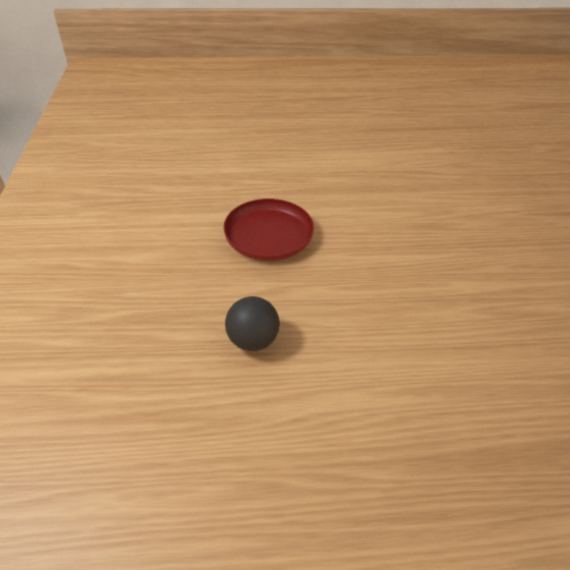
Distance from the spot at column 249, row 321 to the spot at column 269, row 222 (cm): 26 cm
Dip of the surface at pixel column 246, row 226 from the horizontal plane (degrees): 0°
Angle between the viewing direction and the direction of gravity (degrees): 44°
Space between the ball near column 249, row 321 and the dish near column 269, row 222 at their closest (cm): 10 cm
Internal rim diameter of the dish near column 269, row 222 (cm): 13 cm
